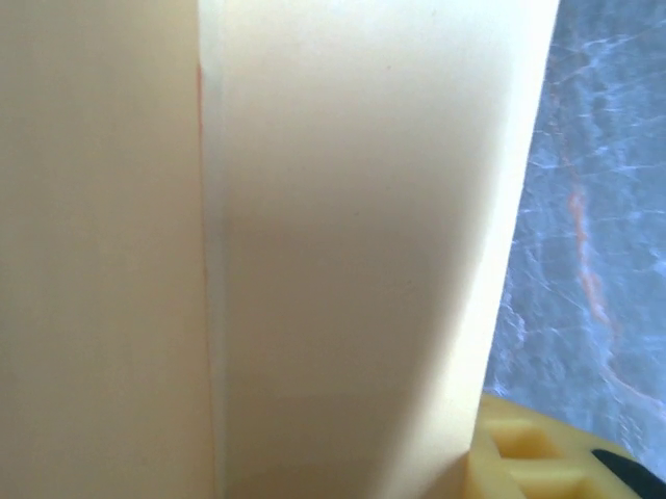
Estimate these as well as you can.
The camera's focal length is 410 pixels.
Q1. Need the farther of the surface at x=641, y=252 and the paper box at x=343, y=239 from the camera.
A1. The surface at x=641, y=252 is farther.

Q2. The surface at x=304, y=264 is how far from the camera in centimetres?
A2. Looks like 4.9 cm.

Q3. Please tell me the depth of the surface at x=558, y=383 as seen from the camera. Measure in centimetres.
A3. 16.7 cm, roughly.

Q4. Work out how far the surface at x=502, y=346 is from the camera's viewpoint. Measure in centimetres.
A4. About 17.5 cm.

Q5. how much farther is the surface at x=561, y=57 compared to the surface at x=464, y=297
Measure in centimetres.
A5. 11.7 cm, approximately.

Q6. Guess how far the surface at x=582, y=245 is from the lens. Measure in centimetres.
A6. Looks like 16.4 cm.

